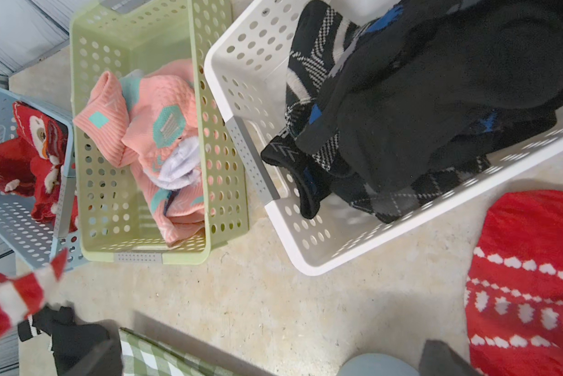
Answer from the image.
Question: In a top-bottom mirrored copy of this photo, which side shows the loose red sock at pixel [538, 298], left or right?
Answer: right

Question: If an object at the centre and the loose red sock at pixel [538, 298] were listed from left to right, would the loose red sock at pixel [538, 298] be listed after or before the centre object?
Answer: after

